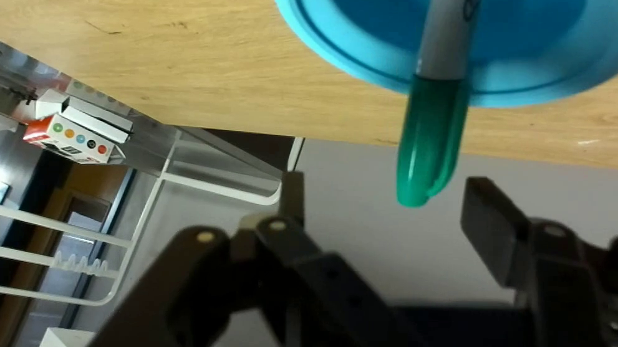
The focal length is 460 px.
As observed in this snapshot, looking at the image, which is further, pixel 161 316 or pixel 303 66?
pixel 303 66

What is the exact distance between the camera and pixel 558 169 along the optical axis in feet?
2.466

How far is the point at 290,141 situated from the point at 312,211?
0.198 metres

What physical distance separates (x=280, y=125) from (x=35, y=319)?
1.973 m

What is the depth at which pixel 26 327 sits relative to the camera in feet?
6.662

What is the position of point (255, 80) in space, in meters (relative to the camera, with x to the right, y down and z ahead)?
(-0.053, -0.092, 0.447)

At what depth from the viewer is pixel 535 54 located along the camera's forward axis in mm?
140

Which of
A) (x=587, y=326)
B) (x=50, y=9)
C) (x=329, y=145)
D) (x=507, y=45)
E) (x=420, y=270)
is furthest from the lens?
(x=329, y=145)

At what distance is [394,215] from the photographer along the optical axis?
92.2cm

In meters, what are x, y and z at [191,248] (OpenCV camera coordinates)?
(-0.029, 0.018, 0.110)

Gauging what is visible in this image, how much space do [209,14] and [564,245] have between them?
29.5 centimetres

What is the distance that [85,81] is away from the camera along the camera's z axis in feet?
2.218

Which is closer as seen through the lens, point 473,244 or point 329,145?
point 473,244

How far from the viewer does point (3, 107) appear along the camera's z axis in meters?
1.105

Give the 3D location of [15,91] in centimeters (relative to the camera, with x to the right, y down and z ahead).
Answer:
(-71.8, -20.0, 108.8)

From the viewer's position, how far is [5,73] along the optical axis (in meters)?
0.960

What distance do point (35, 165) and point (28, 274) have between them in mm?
628

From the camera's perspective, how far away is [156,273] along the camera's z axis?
102mm

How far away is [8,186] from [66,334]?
7.093 feet

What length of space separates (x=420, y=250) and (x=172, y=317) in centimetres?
83.0

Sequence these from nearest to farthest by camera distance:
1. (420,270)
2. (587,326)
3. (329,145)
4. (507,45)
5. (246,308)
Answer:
(587,326) → (246,308) → (507,45) → (420,270) → (329,145)

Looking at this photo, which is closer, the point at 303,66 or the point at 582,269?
the point at 582,269

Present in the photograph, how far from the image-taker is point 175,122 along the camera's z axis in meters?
0.770
